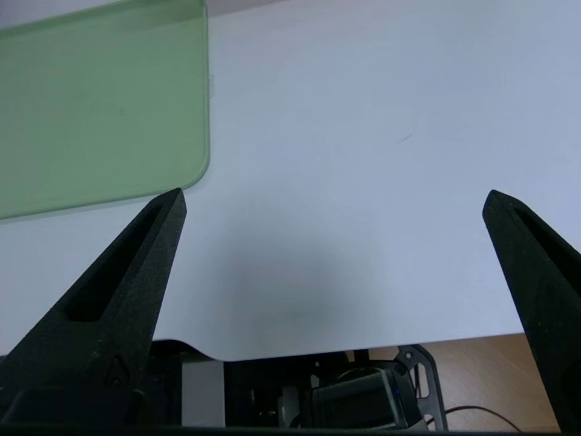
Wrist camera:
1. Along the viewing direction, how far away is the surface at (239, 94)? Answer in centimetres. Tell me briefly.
I'd say 43.0 cm.
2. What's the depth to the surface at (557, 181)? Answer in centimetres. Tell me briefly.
Close to 34.0 cm.
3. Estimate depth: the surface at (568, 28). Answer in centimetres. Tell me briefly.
38.4 cm from the camera.
